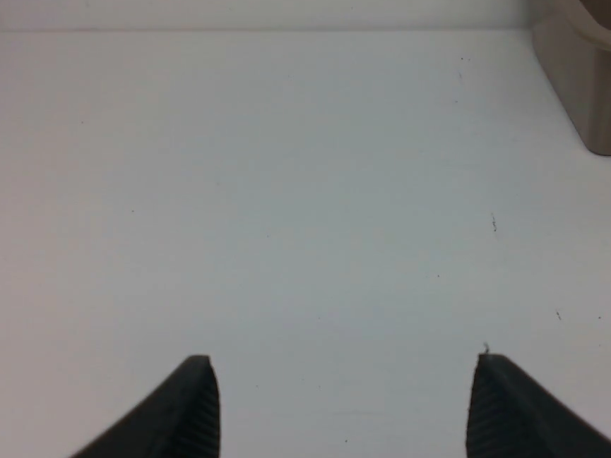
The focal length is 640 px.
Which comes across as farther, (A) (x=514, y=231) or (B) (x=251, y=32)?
(B) (x=251, y=32)

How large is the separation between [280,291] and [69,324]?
3.94 inches

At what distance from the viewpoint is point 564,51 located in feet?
1.342

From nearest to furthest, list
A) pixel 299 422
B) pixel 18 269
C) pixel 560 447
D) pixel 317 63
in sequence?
pixel 560 447
pixel 299 422
pixel 18 269
pixel 317 63

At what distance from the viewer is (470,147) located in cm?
41.4

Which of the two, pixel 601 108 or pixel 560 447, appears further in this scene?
pixel 601 108

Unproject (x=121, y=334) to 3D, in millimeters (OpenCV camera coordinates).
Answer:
(-85, 49, 300)

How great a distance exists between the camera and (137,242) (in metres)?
0.349

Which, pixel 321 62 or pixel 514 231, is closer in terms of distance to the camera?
pixel 514 231

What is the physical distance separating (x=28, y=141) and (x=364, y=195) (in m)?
0.225

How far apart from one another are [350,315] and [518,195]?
0.140m

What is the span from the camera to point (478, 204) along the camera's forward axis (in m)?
0.370

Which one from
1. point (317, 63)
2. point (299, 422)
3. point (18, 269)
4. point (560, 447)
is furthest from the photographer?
point (317, 63)

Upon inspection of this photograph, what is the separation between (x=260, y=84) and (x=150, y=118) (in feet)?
0.286

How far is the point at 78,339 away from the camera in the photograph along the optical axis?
0.979ft

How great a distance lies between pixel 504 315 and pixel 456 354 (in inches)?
1.45

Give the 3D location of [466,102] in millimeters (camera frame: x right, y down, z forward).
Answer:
(116, -91, 459)

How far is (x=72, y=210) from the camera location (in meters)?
0.371

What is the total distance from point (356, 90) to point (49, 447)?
318mm

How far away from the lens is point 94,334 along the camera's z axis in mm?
300

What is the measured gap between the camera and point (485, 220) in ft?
1.177

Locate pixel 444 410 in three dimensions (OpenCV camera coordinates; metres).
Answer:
(0.058, 0.076, 0.265)

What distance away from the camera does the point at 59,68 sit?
1.654ft
